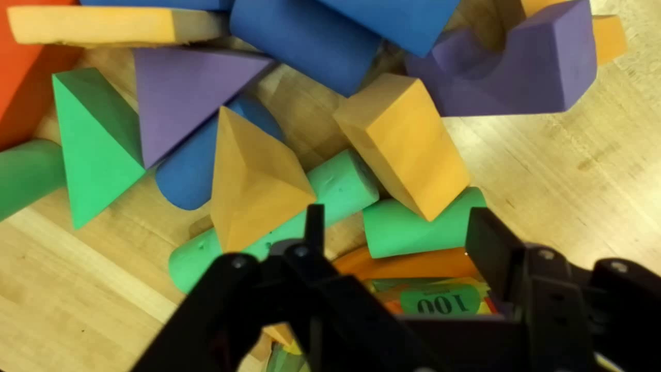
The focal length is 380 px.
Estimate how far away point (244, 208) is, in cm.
19.5
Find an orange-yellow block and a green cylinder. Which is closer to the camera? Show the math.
Orange-yellow block: at (389, 119), depth ≈ 18.1 cm
Green cylinder: at (400, 234), depth ≈ 23.0 cm
Compare the depths: 18.1 < 23.0
Answer: orange-yellow block
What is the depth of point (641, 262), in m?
0.264
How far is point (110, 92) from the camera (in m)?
0.242
